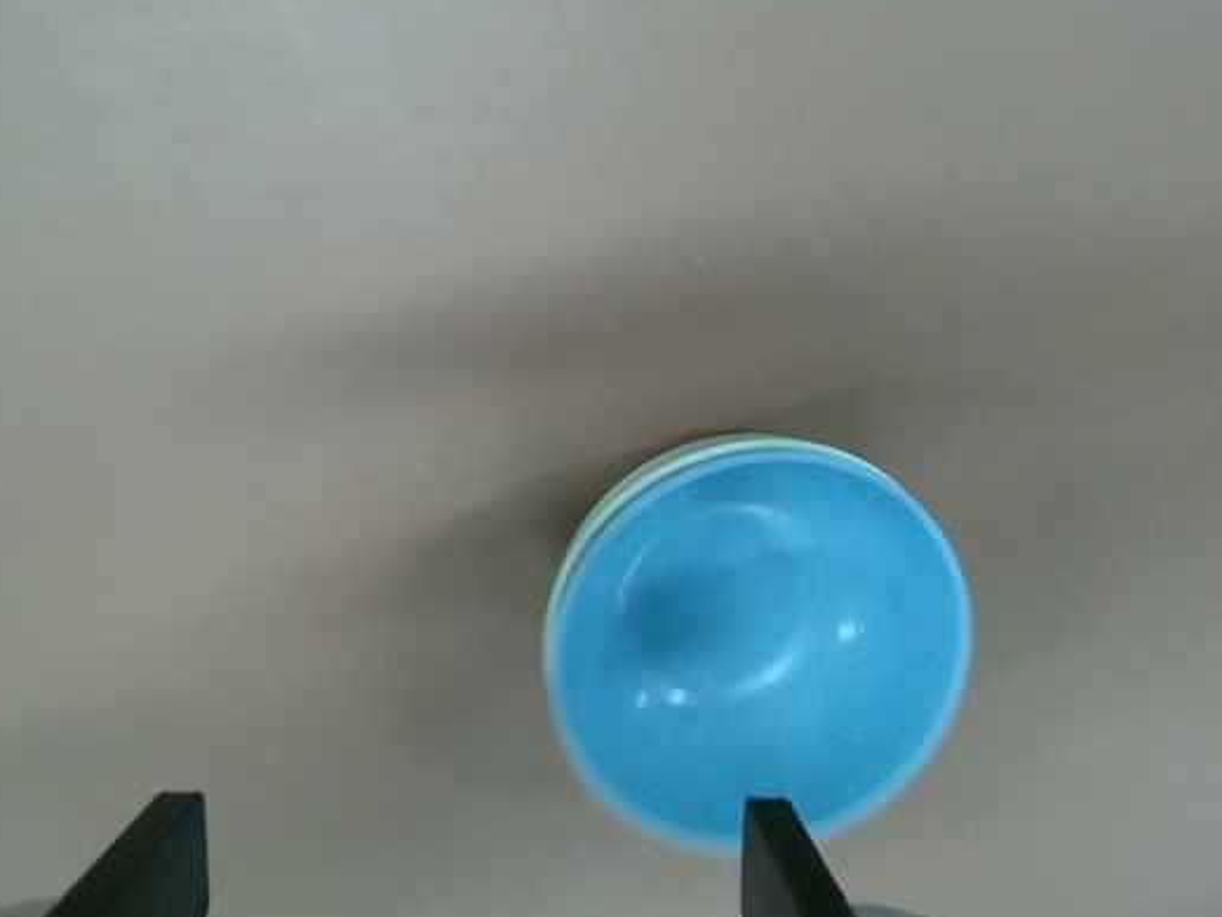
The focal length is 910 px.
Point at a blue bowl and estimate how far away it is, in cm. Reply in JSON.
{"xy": [760, 617], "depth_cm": 33.6}
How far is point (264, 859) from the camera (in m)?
0.37
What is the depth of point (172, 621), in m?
0.33
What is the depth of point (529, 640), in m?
0.35
